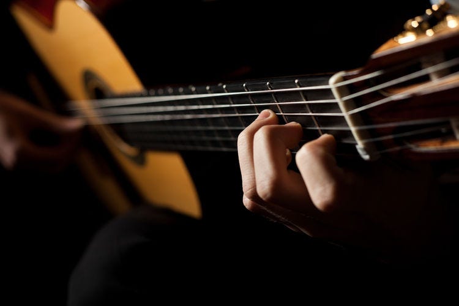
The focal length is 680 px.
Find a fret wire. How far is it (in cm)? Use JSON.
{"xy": [205, 112], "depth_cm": 57.4}
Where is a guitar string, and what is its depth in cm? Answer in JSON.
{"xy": [327, 129], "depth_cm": 47.1}
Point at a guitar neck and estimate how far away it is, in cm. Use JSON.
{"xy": [223, 113], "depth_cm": 54.8}
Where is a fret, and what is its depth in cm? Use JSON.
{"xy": [223, 120], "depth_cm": 55.6}
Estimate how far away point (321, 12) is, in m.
0.572
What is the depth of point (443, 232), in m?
0.541
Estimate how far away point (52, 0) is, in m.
0.808
